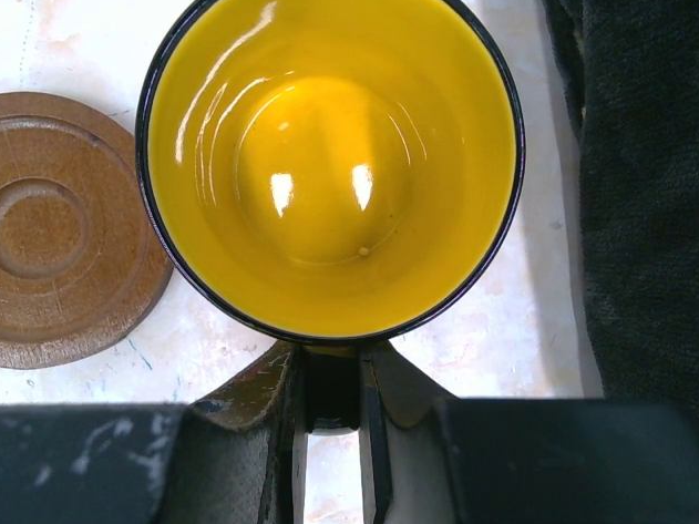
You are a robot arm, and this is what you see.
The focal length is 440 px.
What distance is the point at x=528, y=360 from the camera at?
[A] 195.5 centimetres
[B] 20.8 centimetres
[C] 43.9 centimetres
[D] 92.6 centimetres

[B] 20.8 centimetres

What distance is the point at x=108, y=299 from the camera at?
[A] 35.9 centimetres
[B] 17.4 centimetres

[B] 17.4 centimetres

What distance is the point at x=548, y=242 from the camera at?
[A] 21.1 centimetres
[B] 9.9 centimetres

[A] 21.1 centimetres

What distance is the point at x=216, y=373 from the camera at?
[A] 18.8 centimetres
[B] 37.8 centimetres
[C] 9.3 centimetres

[A] 18.8 centimetres

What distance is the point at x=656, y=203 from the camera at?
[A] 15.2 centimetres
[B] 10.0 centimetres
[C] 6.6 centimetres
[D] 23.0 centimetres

[A] 15.2 centimetres

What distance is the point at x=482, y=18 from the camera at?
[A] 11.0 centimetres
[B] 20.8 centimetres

[B] 20.8 centimetres

